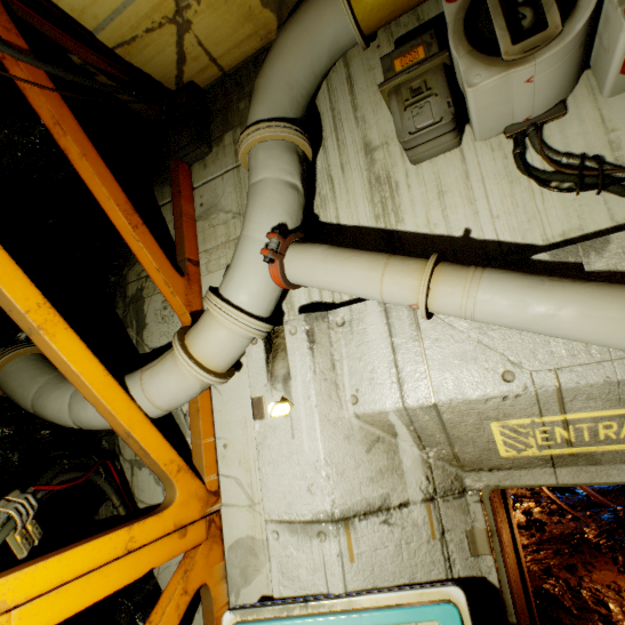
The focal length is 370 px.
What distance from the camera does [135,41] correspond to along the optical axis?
12.8ft

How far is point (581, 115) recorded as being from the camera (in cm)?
254

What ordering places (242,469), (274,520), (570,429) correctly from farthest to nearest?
(242,469)
(274,520)
(570,429)

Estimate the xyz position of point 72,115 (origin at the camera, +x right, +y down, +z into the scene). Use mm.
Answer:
(-2078, -1703, 3360)

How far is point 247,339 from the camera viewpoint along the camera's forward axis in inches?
123

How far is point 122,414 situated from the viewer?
9.99 ft

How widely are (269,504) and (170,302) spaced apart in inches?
88.2

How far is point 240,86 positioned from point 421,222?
280 centimetres

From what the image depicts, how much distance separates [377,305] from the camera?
280 cm

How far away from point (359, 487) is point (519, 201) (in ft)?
8.03

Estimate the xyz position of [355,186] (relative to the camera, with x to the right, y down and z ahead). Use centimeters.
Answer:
(41, -115, 338)

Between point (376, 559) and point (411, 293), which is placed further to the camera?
point (376, 559)

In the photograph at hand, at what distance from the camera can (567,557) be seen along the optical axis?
18.6 feet

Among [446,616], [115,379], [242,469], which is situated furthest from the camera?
[242,469]

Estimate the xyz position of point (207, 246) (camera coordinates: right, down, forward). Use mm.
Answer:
(-1178, -742, 4234)

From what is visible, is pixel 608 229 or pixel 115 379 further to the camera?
pixel 115 379

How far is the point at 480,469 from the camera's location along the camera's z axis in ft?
9.00

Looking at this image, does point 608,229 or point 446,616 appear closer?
point 446,616

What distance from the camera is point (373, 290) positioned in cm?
257

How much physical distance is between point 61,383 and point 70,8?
3.45 m

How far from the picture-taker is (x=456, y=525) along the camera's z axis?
2716mm

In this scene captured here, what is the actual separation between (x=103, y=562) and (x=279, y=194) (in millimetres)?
3027

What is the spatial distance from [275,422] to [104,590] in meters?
1.63
